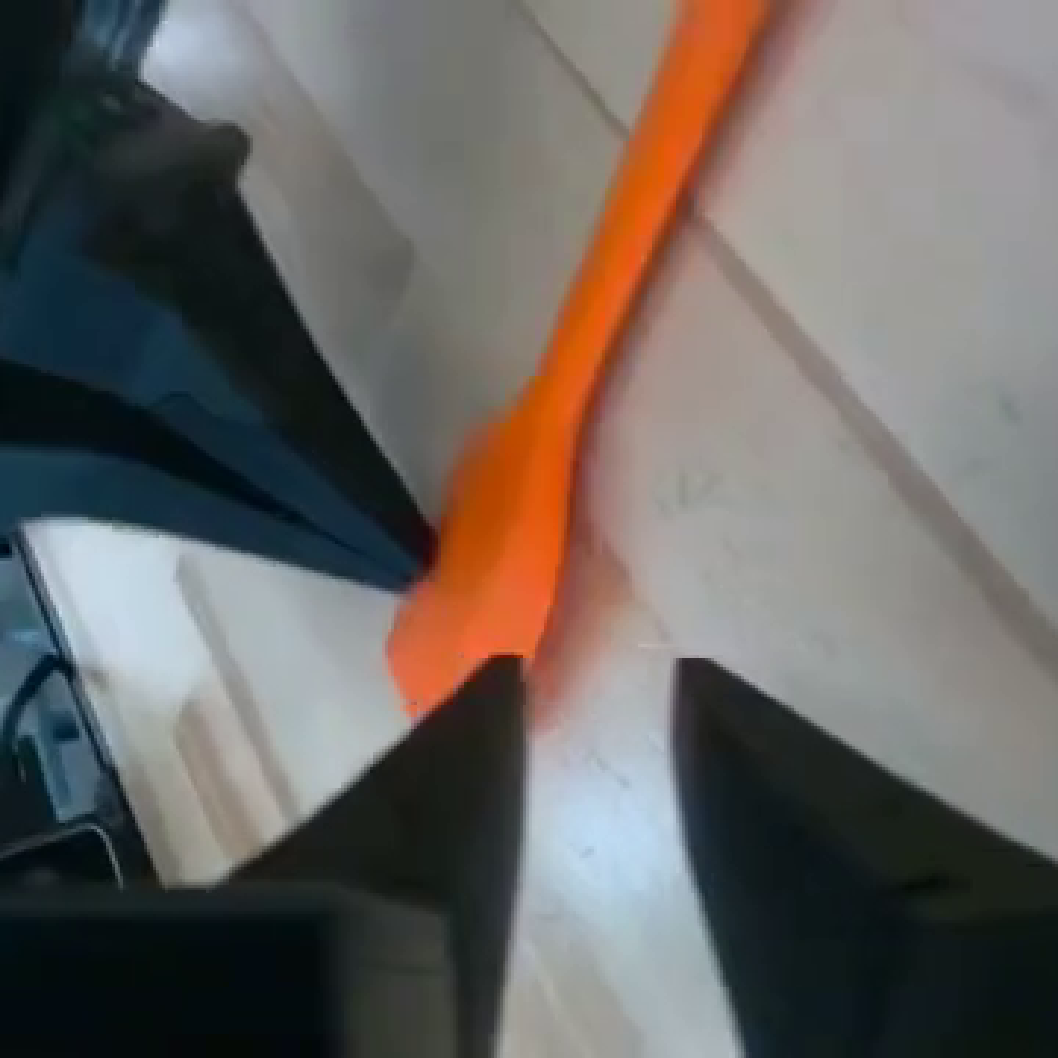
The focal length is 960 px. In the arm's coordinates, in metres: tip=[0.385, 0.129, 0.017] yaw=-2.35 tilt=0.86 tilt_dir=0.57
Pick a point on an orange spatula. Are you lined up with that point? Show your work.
Orange spatula: at (474, 612)
Going straight down, the gripper lands at: (742, 648)
Gap right in the image ≈ -0.044 m
Gap up in the image ≈ -0.003 m
Image right, in the arm's axes = (cos(yaw), sin(yaw)) = (cos(-2.35), sin(-2.35)) = (-0.703, -0.711)
Image up, in the arm's axes = (-sin(yaw), cos(yaw)) = (0.711, -0.703)
Move = gap right * image right + gap up * image up = -0.044 * (-0.703, -0.711) + (-0.003) * (0.711, -0.703) = (0.029, 0.033) m
New position = tip + move = (0.385, 0.129) + (0.029, 0.033) = (0.414, 0.162) m
Length of the move = sqrt(0.029^2 + 0.033^2) = 0.044 m
Lined up (within 0.02 m)? 0.044 >= 0.02, so no
